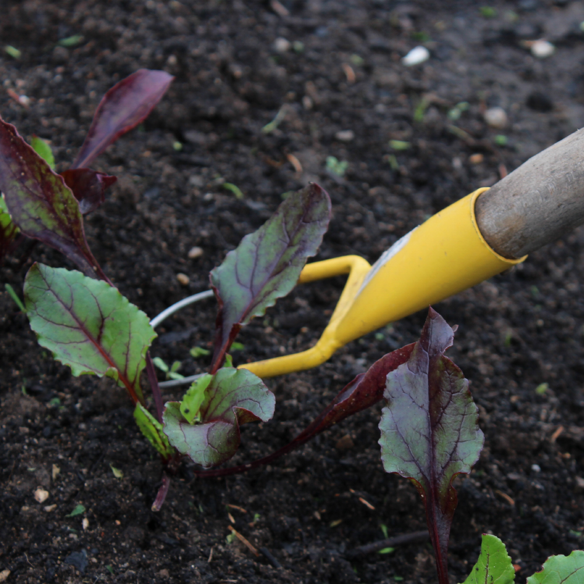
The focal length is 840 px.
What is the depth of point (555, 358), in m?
0.499
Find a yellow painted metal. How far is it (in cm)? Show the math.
Position in the image: (398, 281)
Endpoints: (251, 370), (480, 232)
Span in the image = √((480 − 251)² + (370 − 232)²) = 267 px
Actual span ≈ 12.1 cm
Distance = focal length × actual span / span in the image = 840 × 12.1 / 267 = 38.1 cm
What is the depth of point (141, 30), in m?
0.581
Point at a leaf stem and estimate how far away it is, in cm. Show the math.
Position in the image: (154, 386)
Endpoints: (147, 352), (162, 423)
Span in the image = √((162 − 147)² + (423 − 352)²) = 73 px
Actual span ≈ 3.4 cm
Distance = focal length × actual span / span in the image = 840 × 3.4 / 73 = 39.1 cm
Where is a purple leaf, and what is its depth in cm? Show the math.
Position in the image: (335, 409)
Endpoints: (198, 476), (412, 350)
Span in the image = √((412 − 198)² + (476 − 350)²) = 248 px
Actual span ≈ 10.7 cm
Distance = focal length × actual span / span in the image = 840 × 10.7 / 248 = 36.2 cm
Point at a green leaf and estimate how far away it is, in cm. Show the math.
Position in the image: (267, 264)
Endpoints: (212, 371), (323, 190)
Span in the image = √((323 − 212)² + (371 − 190)²) = 212 px
Actual span ≈ 9.9 cm
Distance = focal length × actual span / span in the image = 840 × 9.9 / 212 = 39.2 cm
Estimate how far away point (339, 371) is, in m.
0.458
